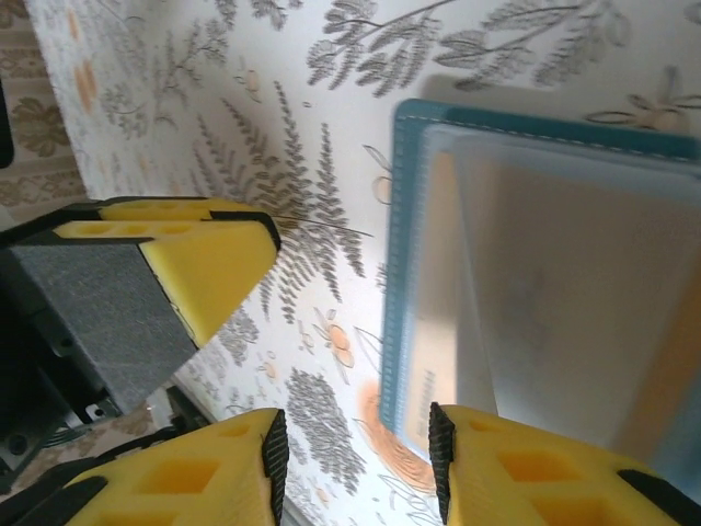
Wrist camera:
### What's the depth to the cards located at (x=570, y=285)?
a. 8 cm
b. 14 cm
a.

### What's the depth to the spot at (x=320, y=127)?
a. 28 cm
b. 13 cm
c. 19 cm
b.

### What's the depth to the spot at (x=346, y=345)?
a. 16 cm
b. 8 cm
a.

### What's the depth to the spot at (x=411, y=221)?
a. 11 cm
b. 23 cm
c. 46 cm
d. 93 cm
a.

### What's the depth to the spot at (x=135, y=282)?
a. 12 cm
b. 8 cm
a.

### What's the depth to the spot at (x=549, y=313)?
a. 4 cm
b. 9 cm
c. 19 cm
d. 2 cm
b.

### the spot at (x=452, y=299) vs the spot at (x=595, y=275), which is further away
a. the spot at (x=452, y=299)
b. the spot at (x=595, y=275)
a.

